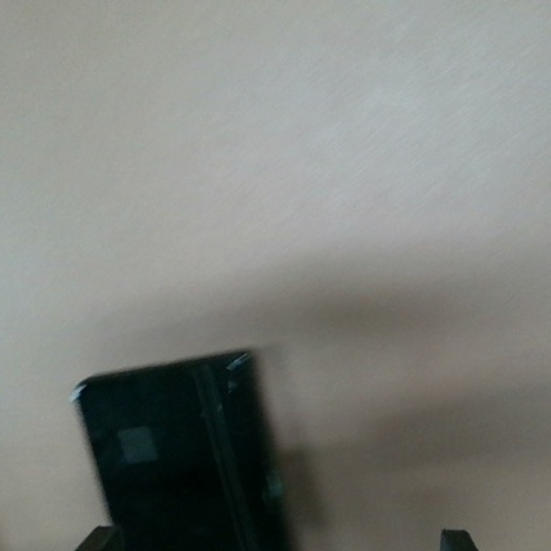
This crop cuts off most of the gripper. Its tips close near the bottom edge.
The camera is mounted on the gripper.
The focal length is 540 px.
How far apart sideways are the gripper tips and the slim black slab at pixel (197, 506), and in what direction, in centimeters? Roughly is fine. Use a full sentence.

Centering the tool tip on the slim black slab at pixel (197, 506) calls for a sideways translation of 4 centimeters to the left.

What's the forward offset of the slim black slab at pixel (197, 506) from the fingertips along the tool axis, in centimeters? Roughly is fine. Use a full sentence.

The approach-axis offset between the TCP and the slim black slab at pixel (197, 506) is 5 centimeters.

